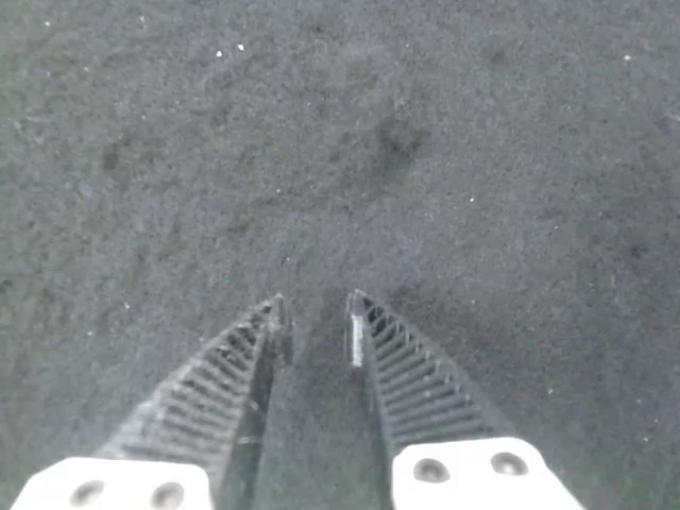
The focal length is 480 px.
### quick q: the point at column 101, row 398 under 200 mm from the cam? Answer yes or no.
Yes

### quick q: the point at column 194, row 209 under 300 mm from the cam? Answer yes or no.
Yes

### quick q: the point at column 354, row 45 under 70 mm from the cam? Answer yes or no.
No

